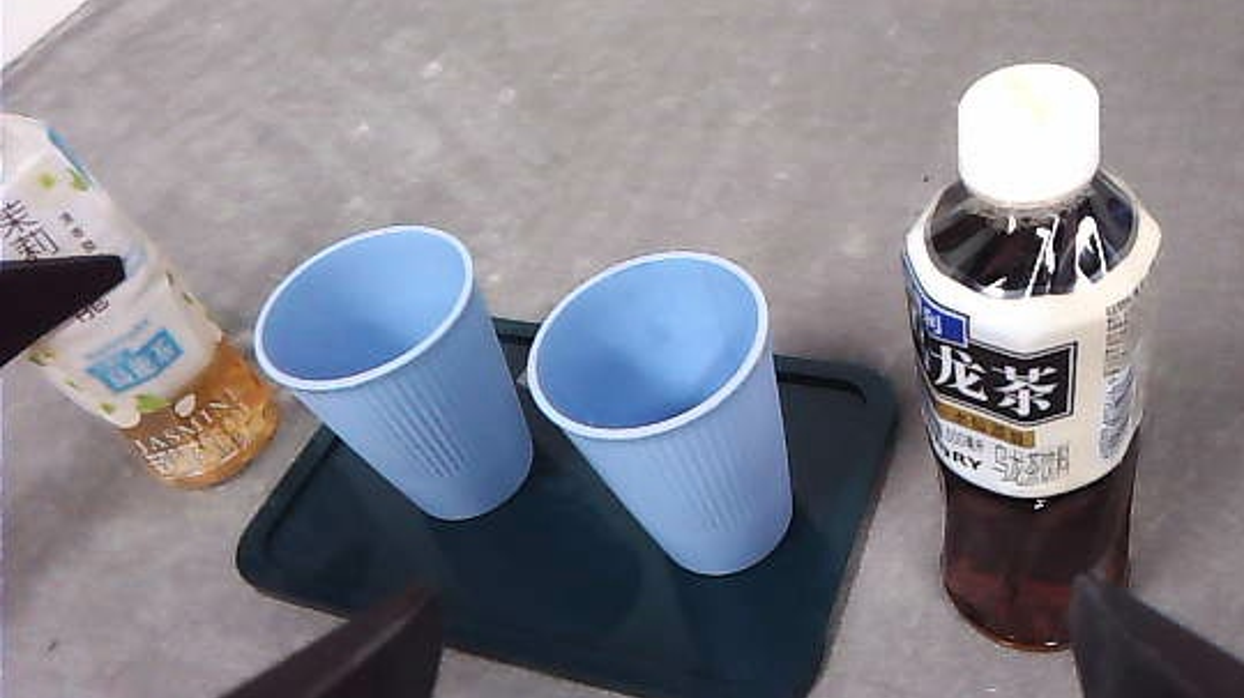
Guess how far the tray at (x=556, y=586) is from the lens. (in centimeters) 41.0 centimeters
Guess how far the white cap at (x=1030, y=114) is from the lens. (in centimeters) 22.8 centimeters
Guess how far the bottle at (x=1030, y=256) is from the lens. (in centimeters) 23.7 centimeters
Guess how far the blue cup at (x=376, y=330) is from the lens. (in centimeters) 42.4 centimeters
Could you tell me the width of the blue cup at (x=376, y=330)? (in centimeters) 7.3 centimeters
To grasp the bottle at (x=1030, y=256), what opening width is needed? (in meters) 0.057 meters
